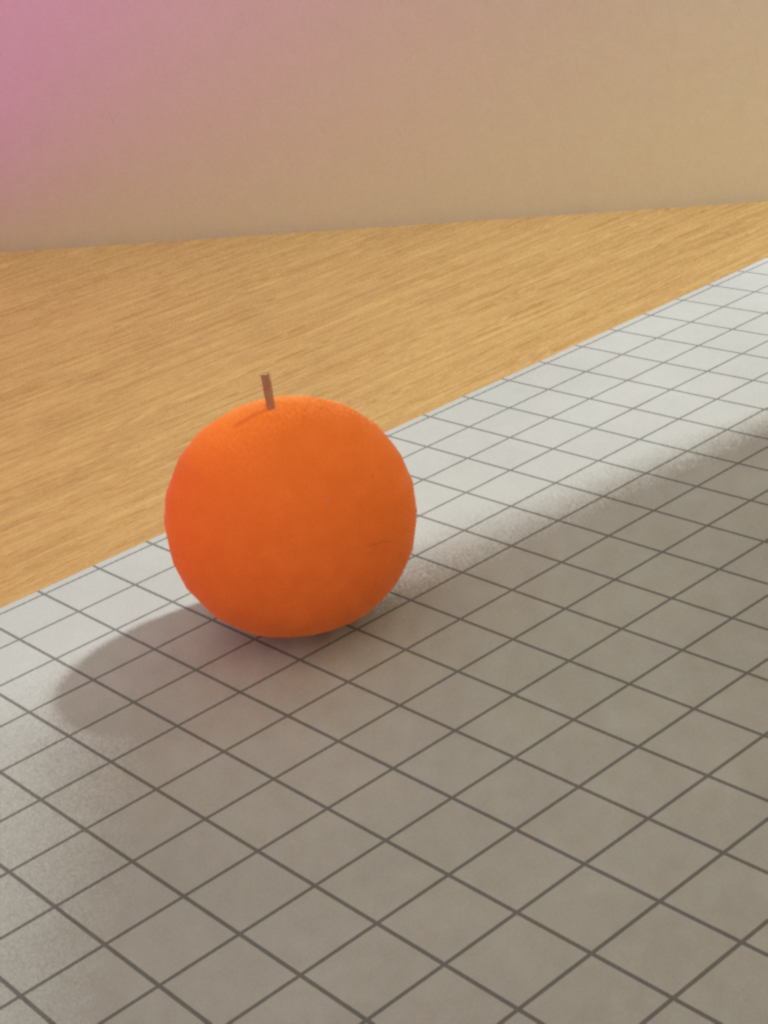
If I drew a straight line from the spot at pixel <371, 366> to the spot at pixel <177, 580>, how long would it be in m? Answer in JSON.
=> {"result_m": 2.27}
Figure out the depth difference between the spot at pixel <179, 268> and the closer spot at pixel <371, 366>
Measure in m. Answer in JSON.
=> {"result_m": 0.77}
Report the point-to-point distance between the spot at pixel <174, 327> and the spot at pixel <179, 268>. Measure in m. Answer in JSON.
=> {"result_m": 0.43}
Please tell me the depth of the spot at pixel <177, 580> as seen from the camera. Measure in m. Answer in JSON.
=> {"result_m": 0.52}
